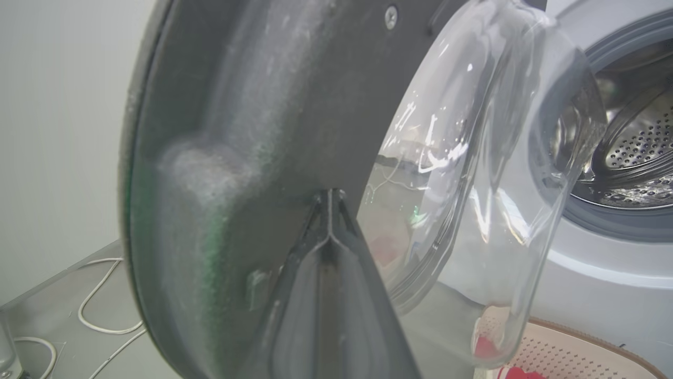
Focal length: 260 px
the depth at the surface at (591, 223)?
0.426 meters
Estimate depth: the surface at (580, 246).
0.449 meters
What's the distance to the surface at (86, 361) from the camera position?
0.626 meters
